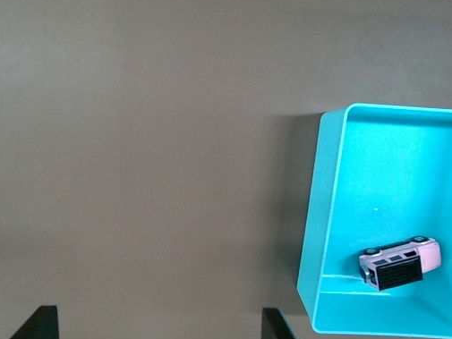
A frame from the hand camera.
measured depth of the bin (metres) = 0.45
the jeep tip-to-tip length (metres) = 0.13
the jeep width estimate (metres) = 0.06
